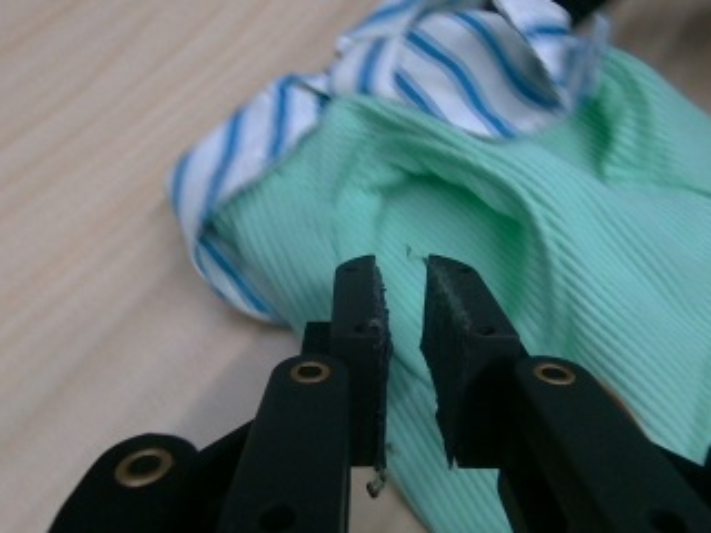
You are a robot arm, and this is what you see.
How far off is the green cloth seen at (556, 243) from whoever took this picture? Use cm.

Roughly 11.7 cm.

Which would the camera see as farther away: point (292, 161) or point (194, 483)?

Point (292, 161).

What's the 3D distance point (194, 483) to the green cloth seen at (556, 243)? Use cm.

Roughly 9.5 cm.

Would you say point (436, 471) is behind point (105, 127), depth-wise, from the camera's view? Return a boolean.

False

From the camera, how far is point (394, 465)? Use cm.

Roughly 10.7 cm.

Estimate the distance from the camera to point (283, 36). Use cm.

Roughly 18.8 cm.

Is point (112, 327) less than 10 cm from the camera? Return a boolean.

False

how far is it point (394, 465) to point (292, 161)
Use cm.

Roughly 7.6 cm.

